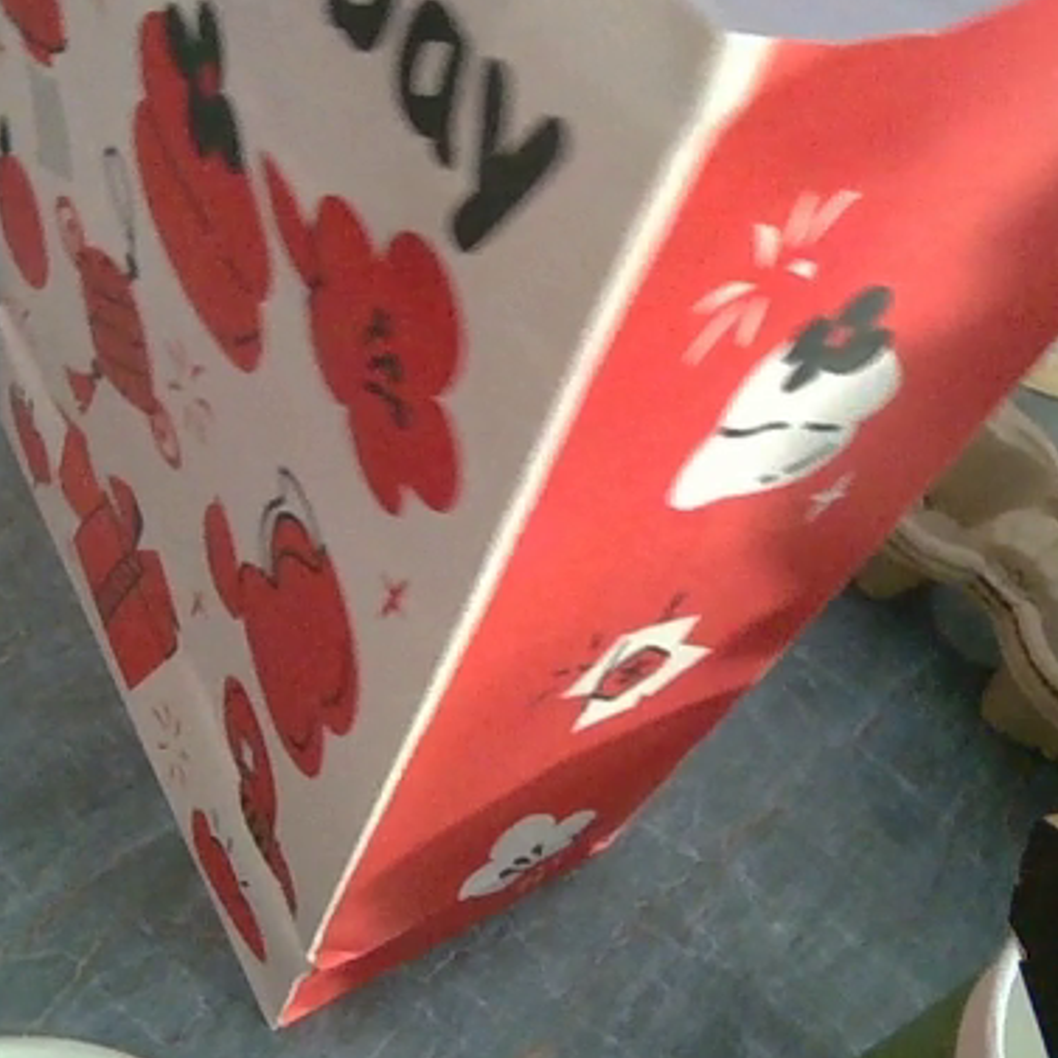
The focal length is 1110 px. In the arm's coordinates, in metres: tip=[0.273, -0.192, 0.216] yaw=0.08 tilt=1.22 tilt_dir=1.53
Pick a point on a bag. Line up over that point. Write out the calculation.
Bag: at (534, 206)
Spot straight below the gripper: below the picture
Offset right in the picture ≈ -0.005 m
Offset up in the picture ≈ 0.046 m
Picture right, in the arm's axes = (cos(yaw), sin(yaw)) = (cos(0.08), sin(0.08)) = (0.997, 0.080)
Picture up, in the arm's axes = (-sin(yaw), cos(yaw)) = (-0.080, 0.997)
Move = offset right · picture right + offset up · picture up = -0.005 · (0.997, 0.080) + 0.046 · (-0.080, 0.997) = (-0.009, 0.045) m
Target = tip + move = (0.273, -0.192) + (-0.009, 0.045) = (0.264, -0.147) m
Length of the move = √((-0.009)² + 0.045²) = 0.046 m
Already lined up (within 0.02 m)? 0.046 ≥ 0.02, so no
